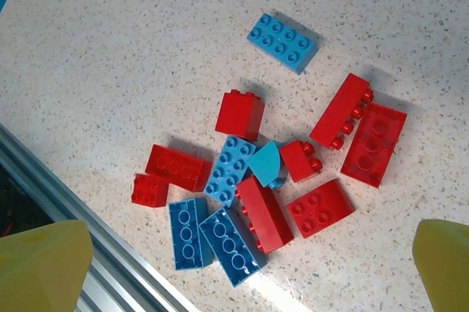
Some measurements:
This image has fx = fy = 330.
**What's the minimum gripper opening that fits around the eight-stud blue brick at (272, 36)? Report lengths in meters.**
Around 0.031m across.

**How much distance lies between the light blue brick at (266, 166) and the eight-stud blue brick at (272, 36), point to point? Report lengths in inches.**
I'd say 5.0in.

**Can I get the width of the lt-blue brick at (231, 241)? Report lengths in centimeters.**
Close to 3.7cm.

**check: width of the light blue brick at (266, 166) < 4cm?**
Yep.

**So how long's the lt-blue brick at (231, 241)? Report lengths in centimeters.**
Around 6.4cm long.

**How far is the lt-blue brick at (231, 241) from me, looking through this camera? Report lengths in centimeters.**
It's about 30.3cm away.

